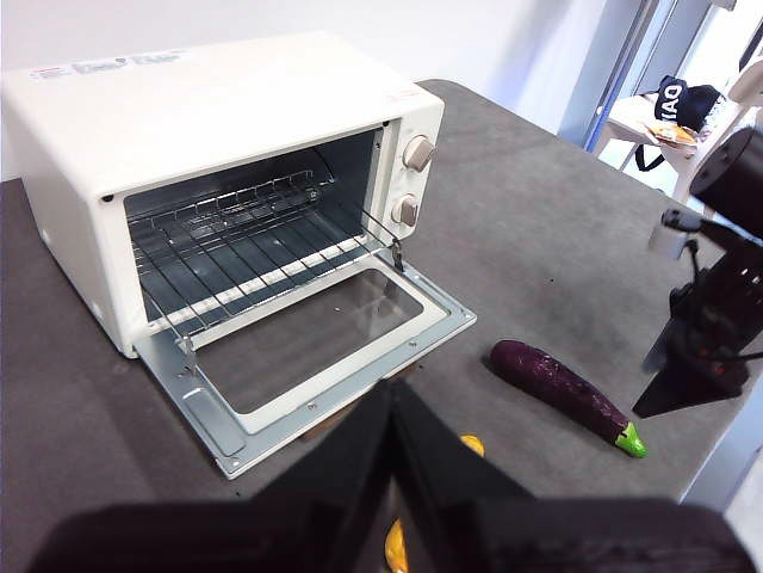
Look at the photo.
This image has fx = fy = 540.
Gripper needs to go left or right to reach the oven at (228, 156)?
left
wrist view, how much up or down to line the jaws with the oven (millimetres)?
17 millimetres up
how far forward along the tool axis is the oven relative to the finger tips
In millimetres, please.
331 millimetres
